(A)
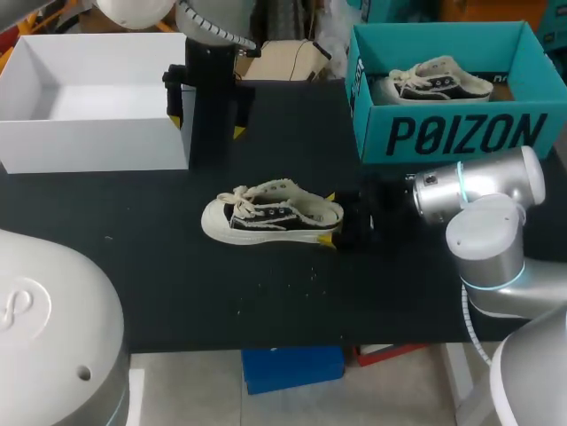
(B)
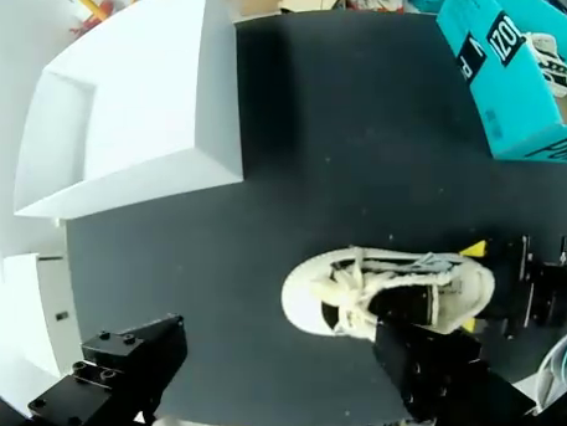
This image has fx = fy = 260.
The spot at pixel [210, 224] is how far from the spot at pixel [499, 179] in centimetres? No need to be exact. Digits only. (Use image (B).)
43
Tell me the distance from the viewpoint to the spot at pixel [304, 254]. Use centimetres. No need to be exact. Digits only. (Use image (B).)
33
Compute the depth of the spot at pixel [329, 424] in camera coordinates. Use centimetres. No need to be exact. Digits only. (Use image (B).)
29
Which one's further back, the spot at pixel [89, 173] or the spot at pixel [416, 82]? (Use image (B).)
spot at pixel [89, 173]
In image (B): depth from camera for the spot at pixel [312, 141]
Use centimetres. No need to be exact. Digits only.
34
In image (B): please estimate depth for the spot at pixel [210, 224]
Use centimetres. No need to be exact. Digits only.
35
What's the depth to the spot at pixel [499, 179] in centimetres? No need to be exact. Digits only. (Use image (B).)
29
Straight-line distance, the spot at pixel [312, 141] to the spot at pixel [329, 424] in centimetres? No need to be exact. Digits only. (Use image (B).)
41
